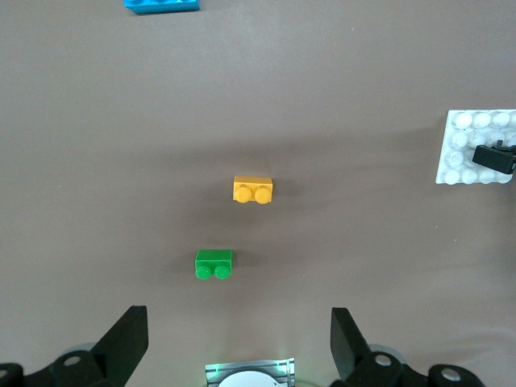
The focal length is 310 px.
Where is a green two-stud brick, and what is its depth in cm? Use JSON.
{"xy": [212, 262], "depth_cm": 54.5}
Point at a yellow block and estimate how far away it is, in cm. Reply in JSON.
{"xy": [250, 189], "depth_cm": 49.9}
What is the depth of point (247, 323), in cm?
64.2
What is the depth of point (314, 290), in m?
0.623
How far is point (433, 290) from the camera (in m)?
0.638
